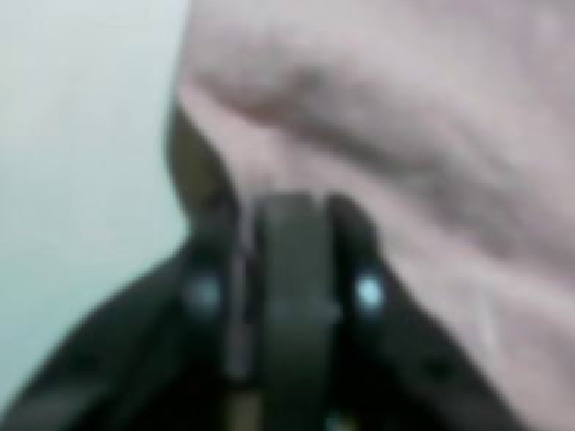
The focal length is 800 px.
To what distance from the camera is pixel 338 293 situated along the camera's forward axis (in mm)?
98

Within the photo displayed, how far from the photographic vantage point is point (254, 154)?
13.0 cm

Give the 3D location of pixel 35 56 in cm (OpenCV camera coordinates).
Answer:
(-3.8, -2.4, 12.2)

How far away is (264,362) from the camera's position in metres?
0.095

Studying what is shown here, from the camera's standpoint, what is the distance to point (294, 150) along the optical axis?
0.133 m

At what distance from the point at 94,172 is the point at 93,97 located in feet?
0.037

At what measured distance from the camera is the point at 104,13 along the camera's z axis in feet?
0.405

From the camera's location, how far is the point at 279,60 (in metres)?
0.130

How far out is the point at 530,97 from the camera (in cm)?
14.2

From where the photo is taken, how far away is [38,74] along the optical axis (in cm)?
12.2

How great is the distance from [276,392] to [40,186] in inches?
2.01

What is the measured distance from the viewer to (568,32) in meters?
0.146

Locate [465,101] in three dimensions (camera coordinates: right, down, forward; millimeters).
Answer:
(29, -18, 136)

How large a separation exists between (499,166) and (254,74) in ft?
0.143

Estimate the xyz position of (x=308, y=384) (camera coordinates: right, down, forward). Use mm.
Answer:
(2, 20, 94)
